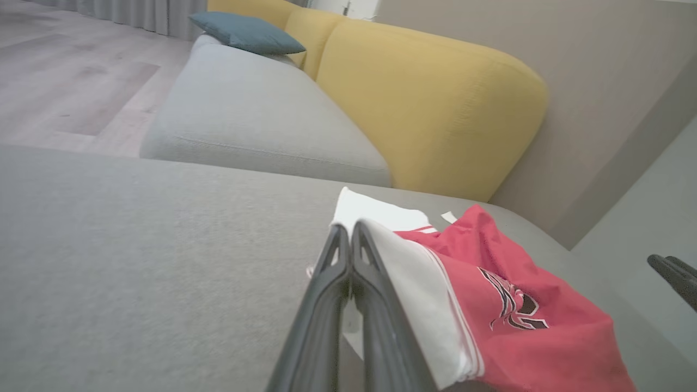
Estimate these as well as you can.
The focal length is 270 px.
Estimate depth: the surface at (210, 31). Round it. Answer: 137 cm
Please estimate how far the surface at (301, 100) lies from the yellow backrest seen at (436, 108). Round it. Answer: 42 cm
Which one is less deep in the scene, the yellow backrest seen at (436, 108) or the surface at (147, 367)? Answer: the surface at (147, 367)
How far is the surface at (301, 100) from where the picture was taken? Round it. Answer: 83 cm
